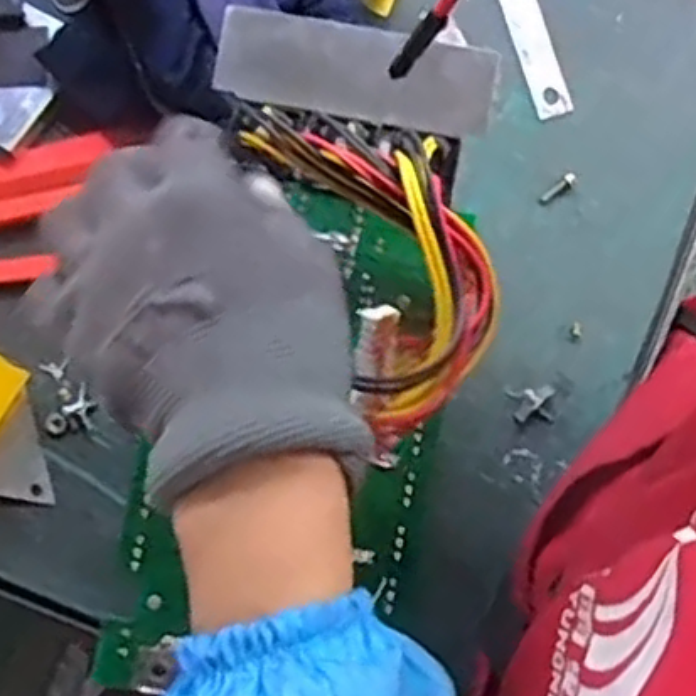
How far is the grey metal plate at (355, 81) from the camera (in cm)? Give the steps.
Edge pixels: (217, 46), (494, 95)
Physical size ≈ 12.6 cm
Size in the image = √((494 - 217)² + (95 - 46)²) = 281 px
Focal length ≈ 990 px
Distance = focal length × physical size / size in the image = 990 × 12.6 / 281 = 44.4 cm
